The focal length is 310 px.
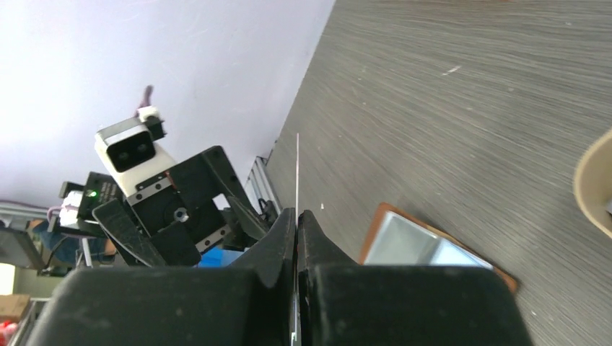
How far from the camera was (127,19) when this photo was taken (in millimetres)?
661

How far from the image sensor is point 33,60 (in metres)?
0.654

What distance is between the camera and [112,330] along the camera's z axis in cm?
3.0

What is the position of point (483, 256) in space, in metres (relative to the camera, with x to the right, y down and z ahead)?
(0.166, 0.073, 0.283)

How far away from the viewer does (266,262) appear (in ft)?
0.266

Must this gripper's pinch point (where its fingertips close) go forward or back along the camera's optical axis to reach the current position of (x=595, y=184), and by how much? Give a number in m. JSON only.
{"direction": "forward", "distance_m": 0.052}

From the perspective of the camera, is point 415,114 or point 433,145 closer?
point 433,145

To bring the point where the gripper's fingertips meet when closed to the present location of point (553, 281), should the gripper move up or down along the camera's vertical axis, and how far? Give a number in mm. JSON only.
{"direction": "down", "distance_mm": 61}

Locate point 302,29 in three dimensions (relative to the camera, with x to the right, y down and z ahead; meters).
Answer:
(-0.001, -0.364, 0.769)

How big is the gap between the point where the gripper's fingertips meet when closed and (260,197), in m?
0.682

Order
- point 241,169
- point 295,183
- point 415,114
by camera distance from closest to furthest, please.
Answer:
point 415,114
point 295,183
point 241,169

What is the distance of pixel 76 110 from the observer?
28.53 inches

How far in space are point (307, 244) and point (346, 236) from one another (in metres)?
0.388

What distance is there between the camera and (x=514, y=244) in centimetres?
26.4

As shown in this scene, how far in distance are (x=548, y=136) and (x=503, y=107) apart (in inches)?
2.09

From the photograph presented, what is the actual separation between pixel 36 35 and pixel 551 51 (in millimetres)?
865

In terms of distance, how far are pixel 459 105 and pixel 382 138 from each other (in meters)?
0.123

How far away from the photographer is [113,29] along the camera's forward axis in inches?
26.14

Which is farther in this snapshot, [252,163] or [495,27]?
[252,163]

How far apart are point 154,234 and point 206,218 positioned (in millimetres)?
50

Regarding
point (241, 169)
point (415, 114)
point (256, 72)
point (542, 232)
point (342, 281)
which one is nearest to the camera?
point (342, 281)

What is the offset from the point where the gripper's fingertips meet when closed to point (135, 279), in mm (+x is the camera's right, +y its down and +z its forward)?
(-15, -7, -116)

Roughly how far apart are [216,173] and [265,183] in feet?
1.673

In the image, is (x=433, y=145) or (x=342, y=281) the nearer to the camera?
(x=342, y=281)

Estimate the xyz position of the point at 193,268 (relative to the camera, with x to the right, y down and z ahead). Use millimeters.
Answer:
(-12, 10, 34)

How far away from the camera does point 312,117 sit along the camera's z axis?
66.6 cm

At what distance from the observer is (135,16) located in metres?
0.662
